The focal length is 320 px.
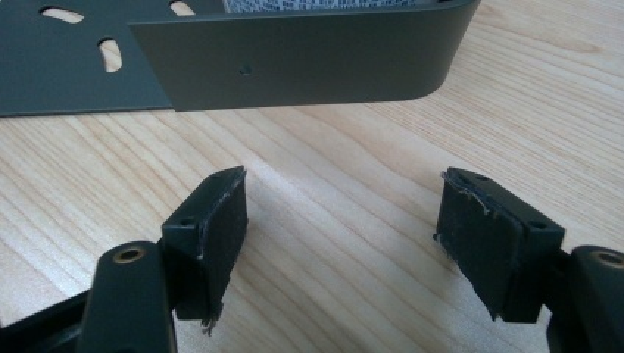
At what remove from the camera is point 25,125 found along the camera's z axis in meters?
0.129

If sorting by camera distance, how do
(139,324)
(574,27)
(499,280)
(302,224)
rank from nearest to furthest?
(139,324) < (499,280) < (302,224) < (574,27)

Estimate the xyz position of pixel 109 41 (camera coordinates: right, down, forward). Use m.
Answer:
(-0.097, -0.065, 0.153)

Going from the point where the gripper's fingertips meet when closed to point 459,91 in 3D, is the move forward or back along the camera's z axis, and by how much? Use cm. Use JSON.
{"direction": "forward", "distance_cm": 2.5}

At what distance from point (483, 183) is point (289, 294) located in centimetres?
6.3

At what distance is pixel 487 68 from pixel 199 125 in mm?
129

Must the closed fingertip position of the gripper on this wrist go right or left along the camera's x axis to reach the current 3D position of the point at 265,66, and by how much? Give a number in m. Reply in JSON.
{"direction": "left", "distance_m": 0.025}

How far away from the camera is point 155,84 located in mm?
137

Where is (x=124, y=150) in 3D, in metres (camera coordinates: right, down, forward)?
(-0.072, -0.010, 0.123)

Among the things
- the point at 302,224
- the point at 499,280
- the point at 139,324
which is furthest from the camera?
the point at 302,224

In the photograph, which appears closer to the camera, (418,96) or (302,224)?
(302,224)

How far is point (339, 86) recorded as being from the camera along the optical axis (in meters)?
0.125

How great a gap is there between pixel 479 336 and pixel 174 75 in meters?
0.130

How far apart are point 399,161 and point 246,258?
0.214 feet

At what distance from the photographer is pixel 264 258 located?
103 millimetres

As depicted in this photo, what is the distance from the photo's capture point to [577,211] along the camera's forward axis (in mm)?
110

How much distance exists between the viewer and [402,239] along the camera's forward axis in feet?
0.347

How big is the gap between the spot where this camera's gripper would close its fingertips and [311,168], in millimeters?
14

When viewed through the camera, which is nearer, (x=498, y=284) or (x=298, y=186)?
(x=498, y=284)

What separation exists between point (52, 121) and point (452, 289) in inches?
6.45

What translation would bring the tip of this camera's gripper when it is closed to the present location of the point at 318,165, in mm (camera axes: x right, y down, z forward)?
(-6, -11, 7)

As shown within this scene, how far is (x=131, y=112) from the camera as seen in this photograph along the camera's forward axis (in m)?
0.132

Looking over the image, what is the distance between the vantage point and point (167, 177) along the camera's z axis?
11.7 cm

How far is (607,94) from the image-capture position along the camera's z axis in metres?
0.136

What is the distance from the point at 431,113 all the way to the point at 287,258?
0.270ft

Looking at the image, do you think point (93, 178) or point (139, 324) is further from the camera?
point (93, 178)

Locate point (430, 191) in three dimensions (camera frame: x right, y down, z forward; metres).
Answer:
(0.042, 0.006, 0.114)
